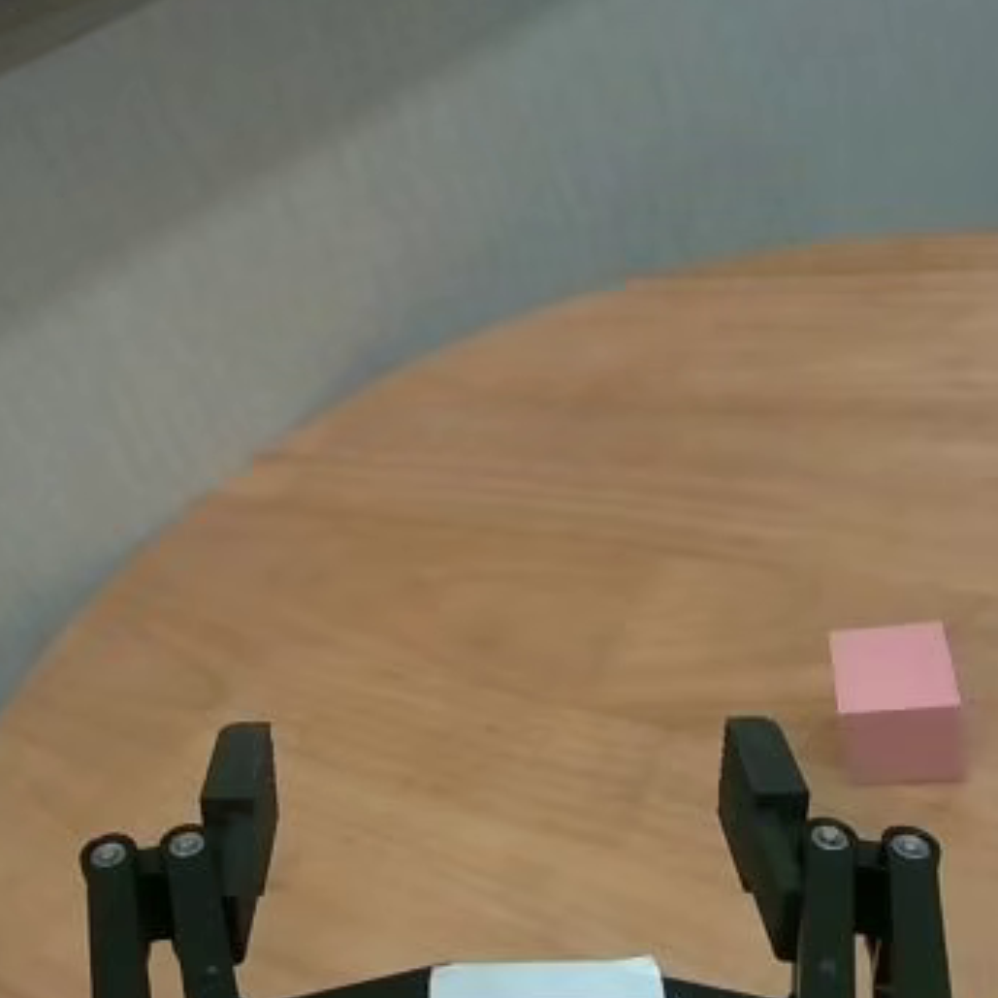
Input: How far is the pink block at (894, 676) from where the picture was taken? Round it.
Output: approximately 30 cm
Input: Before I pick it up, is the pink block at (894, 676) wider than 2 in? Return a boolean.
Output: false
